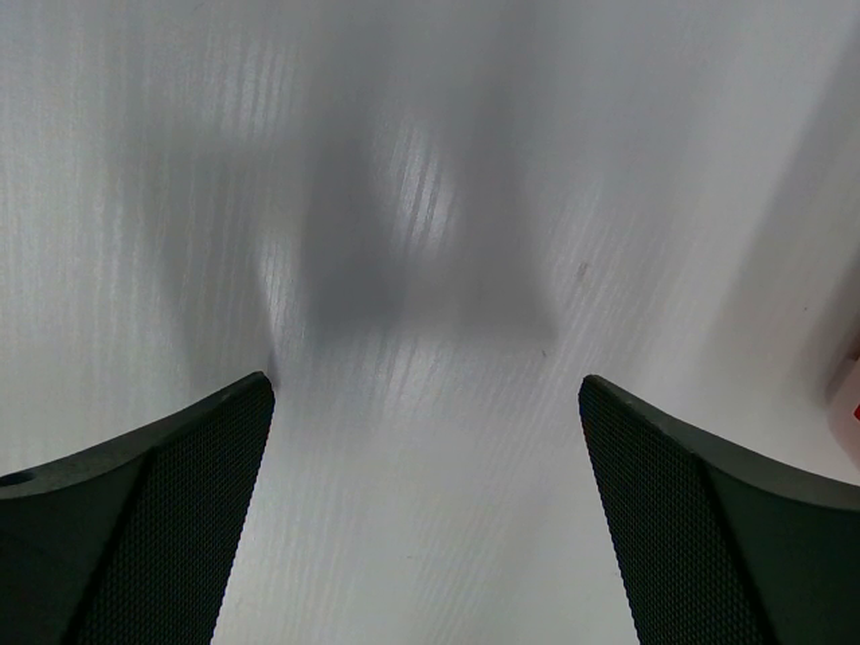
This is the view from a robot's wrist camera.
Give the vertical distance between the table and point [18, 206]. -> 0.0 cm
